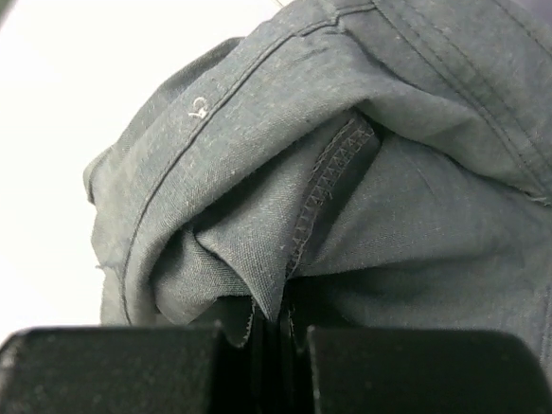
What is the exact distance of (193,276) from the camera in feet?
0.39

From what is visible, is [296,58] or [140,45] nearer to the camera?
[296,58]

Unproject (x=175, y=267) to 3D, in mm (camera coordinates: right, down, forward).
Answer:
(-33, 20, 123)

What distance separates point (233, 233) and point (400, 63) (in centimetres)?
8.9

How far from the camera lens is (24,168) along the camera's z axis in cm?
39.8

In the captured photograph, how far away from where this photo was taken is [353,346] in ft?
0.12

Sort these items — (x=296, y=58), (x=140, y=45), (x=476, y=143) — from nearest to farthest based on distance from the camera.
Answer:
(x=296, y=58)
(x=476, y=143)
(x=140, y=45)

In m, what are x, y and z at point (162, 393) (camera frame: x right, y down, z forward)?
(-0.011, 0.018, 0.036)

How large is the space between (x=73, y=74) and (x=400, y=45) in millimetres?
360

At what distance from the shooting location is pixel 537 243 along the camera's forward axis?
6.50 inches

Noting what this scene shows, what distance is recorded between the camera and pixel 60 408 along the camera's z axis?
0.04 meters

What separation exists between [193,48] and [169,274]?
0.921ft

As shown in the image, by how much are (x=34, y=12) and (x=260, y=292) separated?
448 millimetres

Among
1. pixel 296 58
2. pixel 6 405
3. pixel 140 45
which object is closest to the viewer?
pixel 6 405

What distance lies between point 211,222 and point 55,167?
34.5 cm

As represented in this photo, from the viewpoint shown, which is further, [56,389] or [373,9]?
[373,9]

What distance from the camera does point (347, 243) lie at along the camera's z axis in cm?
13.2

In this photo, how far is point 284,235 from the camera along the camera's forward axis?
0.360ft

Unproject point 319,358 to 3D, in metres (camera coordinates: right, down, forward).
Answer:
(0.004, 0.015, 0.037)

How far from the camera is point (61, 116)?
15.18 inches

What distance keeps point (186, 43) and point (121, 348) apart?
35.8 centimetres

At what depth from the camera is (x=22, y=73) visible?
1.305 ft

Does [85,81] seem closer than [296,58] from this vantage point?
No
